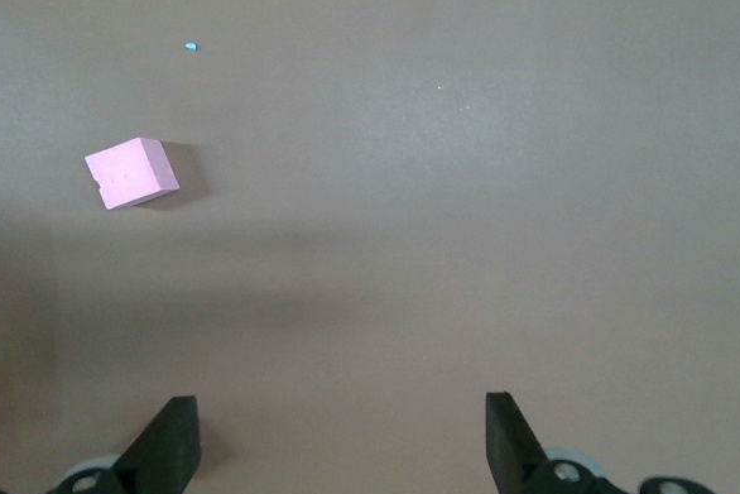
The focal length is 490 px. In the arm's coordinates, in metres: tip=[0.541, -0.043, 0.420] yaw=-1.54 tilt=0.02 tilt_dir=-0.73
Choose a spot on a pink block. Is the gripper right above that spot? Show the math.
Pink block: pixel (133, 172)
Going straight down, the gripper lands at: (358, 235)
Error right in the image ≈ -0.235 m
Error up in the image ≈ 0.079 m
Image right, in the arm's axes = (cos(yaw), sin(yaw)) = (cos(-1.54), sin(-1.54)) = (0.031, -1.000)
Image up, in the arm's axes = (-sin(yaw), cos(yaw)) = (1.000, 0.031)
Move = error right * image right + error up * image up = -0.235 * (0.031, -1.000) + 0.079 * (1.000, 0.031) = (0.072, 0.237) m
Goal = tip + move = (0.541, -0.043) + (0.072, 0.237) = (0.613, 0.194) m
Distance to move = sqrt(0.072^2 + 0.237^2) = 0.248 m
Lined up (within 0.02 m)? 0.248 >= 0.02, so no
